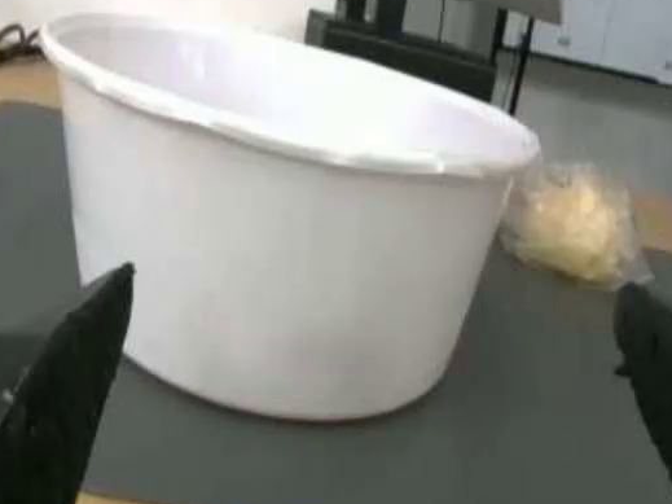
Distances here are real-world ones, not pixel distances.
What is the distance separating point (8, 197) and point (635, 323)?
374mm

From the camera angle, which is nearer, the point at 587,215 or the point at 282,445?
the point at 282,445

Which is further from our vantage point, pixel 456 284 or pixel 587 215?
pixel 587 215

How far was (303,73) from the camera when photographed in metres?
0.41

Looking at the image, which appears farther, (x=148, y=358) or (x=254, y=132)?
(x=148, y=358)

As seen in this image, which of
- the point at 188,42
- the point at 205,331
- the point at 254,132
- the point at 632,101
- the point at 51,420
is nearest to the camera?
the point at 51,420

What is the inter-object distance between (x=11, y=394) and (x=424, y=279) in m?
0.19

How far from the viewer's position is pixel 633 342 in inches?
4.67

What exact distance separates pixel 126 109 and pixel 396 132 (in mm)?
199

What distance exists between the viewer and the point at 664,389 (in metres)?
0.11

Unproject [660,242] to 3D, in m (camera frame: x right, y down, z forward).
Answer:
(0.329, -0.007, 0.644)

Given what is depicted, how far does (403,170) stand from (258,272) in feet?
0.20

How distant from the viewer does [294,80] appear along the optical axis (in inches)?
16.04

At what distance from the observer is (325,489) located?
234 mm

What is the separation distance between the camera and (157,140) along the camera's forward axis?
0.720ft

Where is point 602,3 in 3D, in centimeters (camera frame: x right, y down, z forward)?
(119.6, -83.5, 289.8)

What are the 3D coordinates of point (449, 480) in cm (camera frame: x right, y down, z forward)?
(4.6, 6.9, 25.4)

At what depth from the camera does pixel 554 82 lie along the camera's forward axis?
3.10m

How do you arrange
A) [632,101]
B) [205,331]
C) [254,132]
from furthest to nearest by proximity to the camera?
1. [632,101]
2. [205,331]
3. [254,132]

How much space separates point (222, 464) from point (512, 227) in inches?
12.48

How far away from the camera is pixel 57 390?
0.10m

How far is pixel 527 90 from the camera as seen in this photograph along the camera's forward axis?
10.088ft

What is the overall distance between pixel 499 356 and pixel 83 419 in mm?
281
